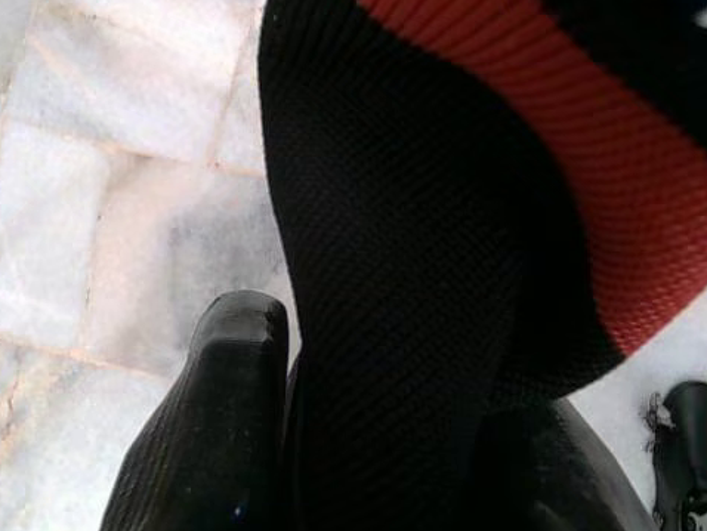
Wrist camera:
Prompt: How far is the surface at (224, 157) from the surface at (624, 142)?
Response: 66.4 cm

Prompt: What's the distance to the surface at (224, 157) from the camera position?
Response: 69.5 cm

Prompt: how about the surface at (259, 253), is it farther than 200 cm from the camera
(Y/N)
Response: N

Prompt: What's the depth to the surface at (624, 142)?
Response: 6.7 cm

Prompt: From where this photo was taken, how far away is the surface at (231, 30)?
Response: 70.1 cm

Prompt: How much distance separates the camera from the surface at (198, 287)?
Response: 69.2 cm

